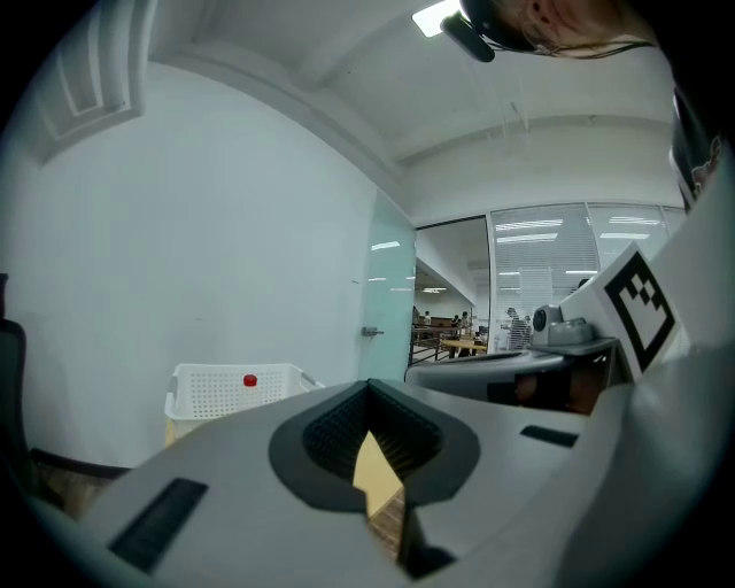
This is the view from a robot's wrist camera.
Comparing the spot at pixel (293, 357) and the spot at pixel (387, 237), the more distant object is the spot at pixel (387, 237).
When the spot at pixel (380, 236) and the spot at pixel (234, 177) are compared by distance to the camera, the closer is the spot at pixel (234, 177).
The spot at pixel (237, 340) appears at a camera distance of 79.7 cm.
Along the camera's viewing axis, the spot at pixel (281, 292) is 100.1 cm out.
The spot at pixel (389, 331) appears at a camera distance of 171.7 cm.
